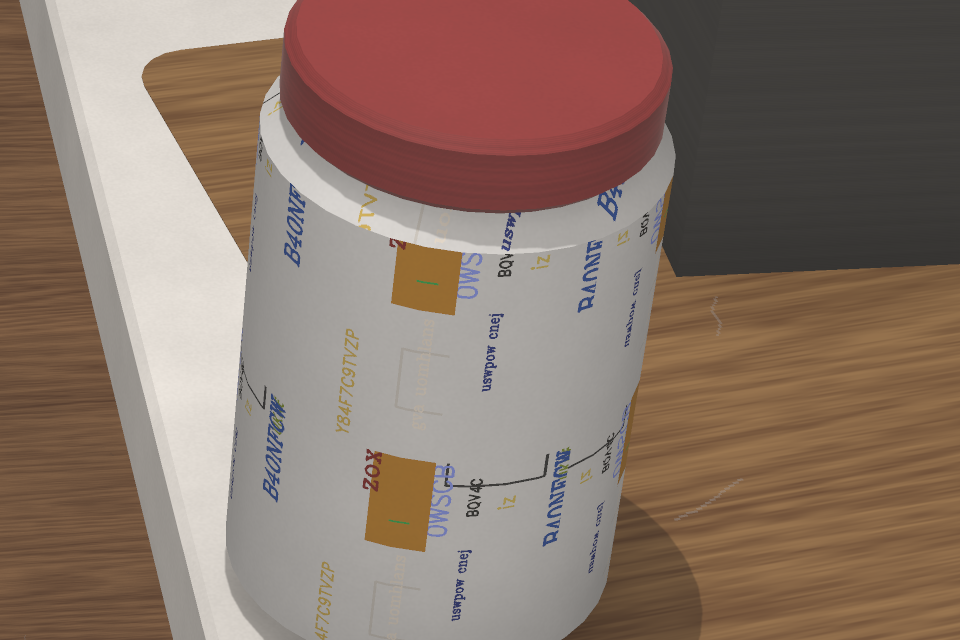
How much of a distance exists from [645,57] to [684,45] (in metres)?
0.15

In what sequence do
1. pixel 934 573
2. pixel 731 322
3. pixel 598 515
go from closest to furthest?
1. pixel 598 515
2. pixel 934 573
3. pixel 731 322

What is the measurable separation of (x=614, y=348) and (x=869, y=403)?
0.13 m

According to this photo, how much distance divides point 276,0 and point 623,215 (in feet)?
0.86

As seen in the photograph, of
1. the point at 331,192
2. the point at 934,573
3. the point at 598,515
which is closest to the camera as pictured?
the point at 331,192

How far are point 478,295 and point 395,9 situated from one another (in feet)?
0.18

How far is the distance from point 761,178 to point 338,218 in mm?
184

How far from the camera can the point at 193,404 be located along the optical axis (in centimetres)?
72.6

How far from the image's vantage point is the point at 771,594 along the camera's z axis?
0.70 meters

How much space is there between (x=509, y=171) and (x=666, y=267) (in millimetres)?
191

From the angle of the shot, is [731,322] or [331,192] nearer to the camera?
[331,192]

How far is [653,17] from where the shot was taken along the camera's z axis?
0.79m

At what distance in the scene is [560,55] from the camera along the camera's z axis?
2.035ft

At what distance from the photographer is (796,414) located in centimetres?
74.5

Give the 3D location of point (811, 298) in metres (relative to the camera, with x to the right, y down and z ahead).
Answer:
(0.073, -0.005, 0.781)

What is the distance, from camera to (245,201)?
0.79 meters

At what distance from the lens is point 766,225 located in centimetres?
77.9

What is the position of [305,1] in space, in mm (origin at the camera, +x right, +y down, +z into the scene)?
(-31, -56, 626)

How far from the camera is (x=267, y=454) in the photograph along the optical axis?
649 mm

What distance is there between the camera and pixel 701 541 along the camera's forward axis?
70.7 centimetres

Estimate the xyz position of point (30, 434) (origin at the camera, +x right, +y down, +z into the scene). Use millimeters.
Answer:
(-224, 57, 1777)

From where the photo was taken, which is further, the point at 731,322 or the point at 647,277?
the point at 731,322
